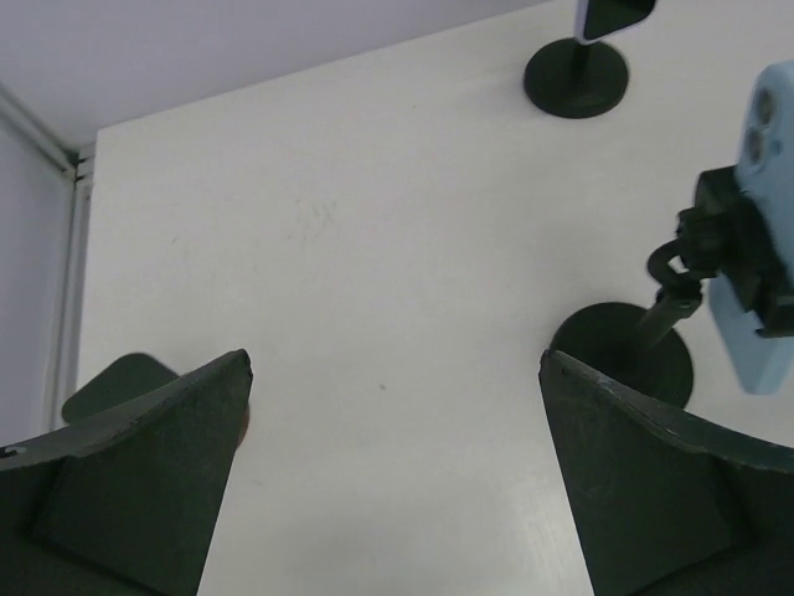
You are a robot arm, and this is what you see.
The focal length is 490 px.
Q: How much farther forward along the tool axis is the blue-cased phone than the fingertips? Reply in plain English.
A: About 91mm along the axis.
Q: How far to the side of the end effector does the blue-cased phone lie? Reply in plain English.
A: Roughly 154mm right.
